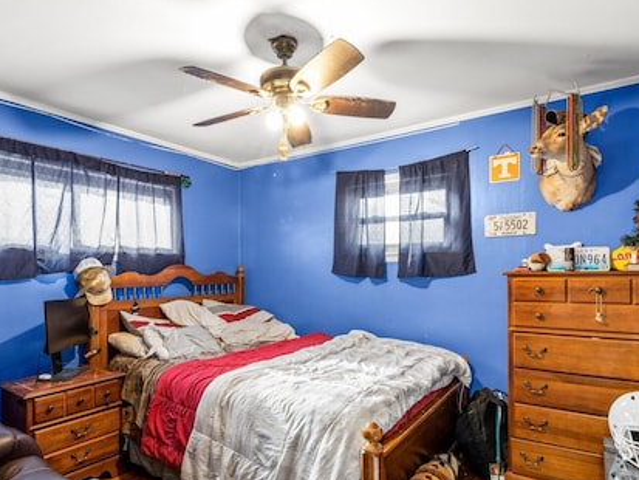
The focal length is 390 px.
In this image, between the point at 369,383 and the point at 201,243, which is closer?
the point at 369,383

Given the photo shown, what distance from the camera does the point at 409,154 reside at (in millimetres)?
3589

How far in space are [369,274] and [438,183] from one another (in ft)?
3.19

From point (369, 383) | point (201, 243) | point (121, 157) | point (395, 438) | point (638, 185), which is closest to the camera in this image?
point (395, 438)

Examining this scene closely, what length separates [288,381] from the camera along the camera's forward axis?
2193 millimetres

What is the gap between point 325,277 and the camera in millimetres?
3904

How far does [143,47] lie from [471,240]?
2.64 m

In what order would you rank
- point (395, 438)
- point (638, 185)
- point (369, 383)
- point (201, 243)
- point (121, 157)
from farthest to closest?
point (201, 243)
point (121, 157)
point (638, 185)
point (369, 383)
point (395, 438)

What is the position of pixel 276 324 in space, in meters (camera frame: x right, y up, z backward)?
(-0.44, -0.84, -3.74)

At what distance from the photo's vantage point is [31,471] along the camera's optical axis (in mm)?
1601

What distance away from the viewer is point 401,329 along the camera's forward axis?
3.47 meters

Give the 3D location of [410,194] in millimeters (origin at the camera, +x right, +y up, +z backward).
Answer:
(767, 376, -3513)

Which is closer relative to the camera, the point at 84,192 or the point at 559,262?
the point at 559,262

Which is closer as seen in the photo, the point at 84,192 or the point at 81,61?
the point at 81,61

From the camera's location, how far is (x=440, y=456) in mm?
2351

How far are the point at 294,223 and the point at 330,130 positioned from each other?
3.36ft

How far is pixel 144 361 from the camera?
262 centimetres

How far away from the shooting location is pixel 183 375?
7.72 ft

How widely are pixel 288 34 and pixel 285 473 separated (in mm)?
2153

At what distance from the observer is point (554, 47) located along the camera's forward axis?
237cm

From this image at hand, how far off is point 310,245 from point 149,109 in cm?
191

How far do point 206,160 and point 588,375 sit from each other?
143 inches

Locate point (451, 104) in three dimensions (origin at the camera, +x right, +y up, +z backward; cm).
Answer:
(95, 98, -310)
